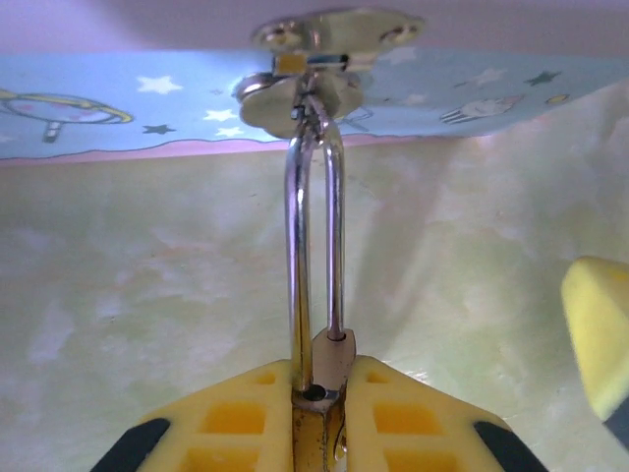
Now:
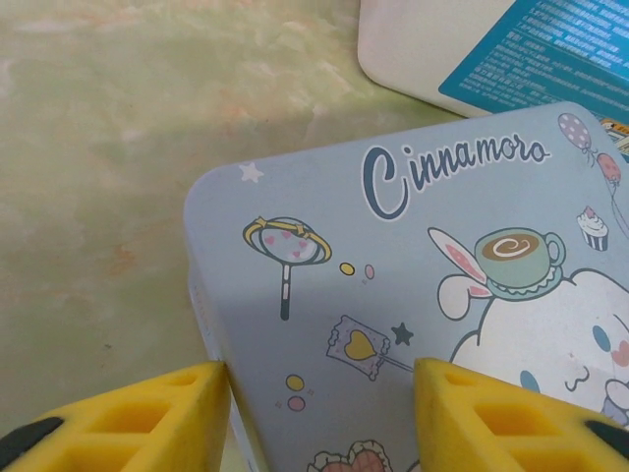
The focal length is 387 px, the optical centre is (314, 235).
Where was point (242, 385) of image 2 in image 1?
moved
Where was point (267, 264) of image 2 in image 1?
moved
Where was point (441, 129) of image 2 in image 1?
out of view
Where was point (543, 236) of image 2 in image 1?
out of view
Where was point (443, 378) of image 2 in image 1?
on the gripper
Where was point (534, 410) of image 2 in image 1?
on the gripper
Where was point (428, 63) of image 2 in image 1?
out of view
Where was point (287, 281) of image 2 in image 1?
moved
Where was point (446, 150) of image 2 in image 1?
out of view
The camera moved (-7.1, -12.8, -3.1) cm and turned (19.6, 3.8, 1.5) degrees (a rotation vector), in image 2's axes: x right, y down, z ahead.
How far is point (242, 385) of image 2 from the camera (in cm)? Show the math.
In image 1: it moved, so can't triangulate
Estimated depth ≈ 8.3 cm
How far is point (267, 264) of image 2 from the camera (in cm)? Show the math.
In image 1: it moved, so can't triangulate
Estimated depth ≈ 9.2 cm
